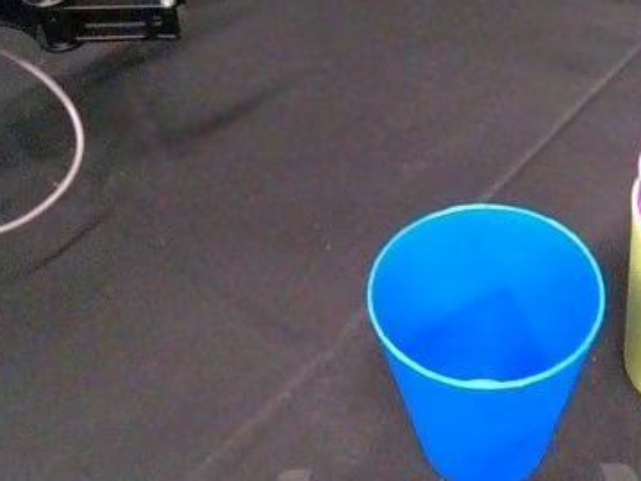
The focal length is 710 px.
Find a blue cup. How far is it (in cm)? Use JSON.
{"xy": [484, 292], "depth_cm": 23.1}
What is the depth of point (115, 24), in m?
0.277
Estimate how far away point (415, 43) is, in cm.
42.3
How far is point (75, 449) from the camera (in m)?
0.256
